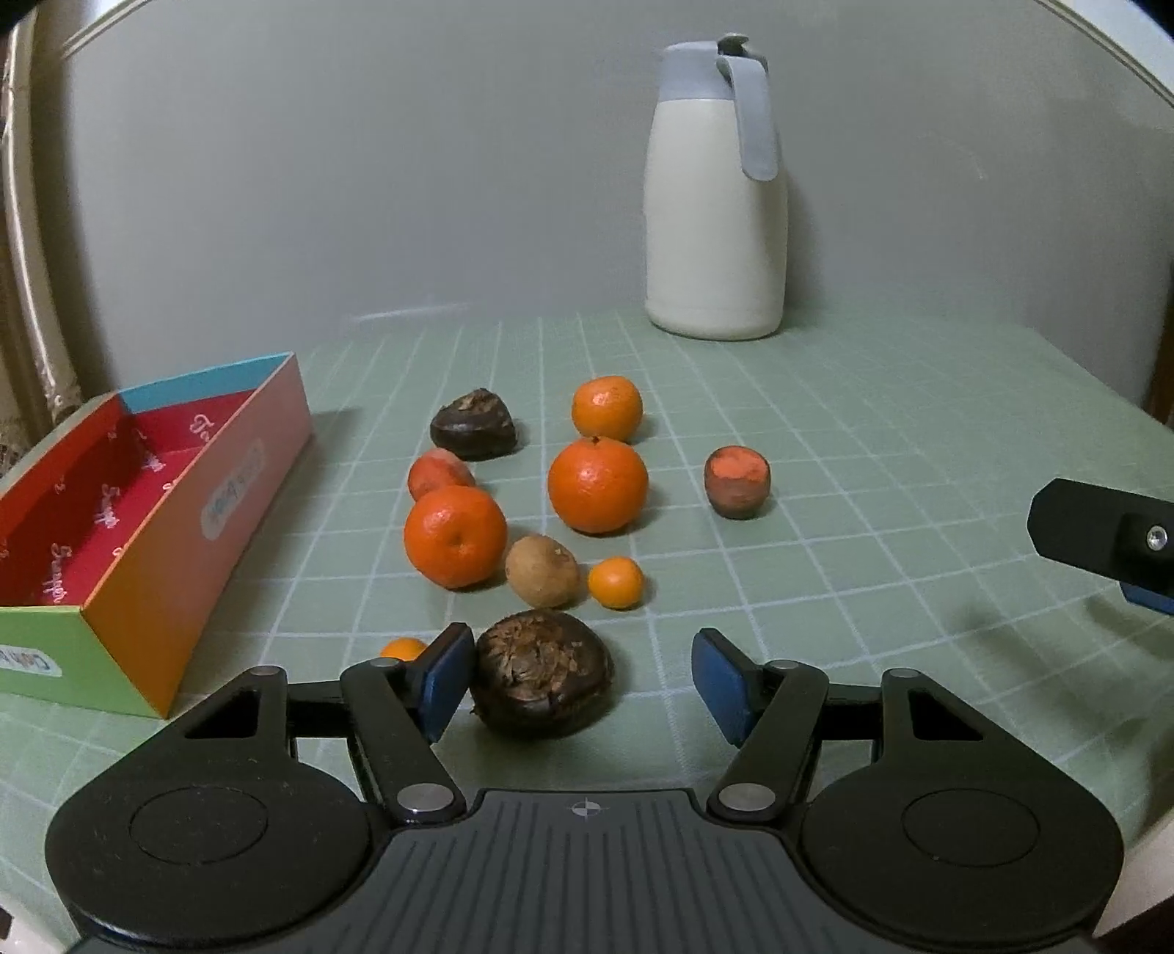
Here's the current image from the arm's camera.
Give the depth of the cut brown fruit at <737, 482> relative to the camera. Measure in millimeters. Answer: 221
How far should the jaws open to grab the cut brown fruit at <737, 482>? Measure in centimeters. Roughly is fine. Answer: 3
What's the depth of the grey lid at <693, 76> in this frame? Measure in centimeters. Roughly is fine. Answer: 32
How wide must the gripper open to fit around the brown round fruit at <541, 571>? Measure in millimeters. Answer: 31
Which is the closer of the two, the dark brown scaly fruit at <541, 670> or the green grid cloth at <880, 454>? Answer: dark brown scaly fruit
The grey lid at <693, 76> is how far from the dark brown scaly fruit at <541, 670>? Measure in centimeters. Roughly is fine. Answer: 43
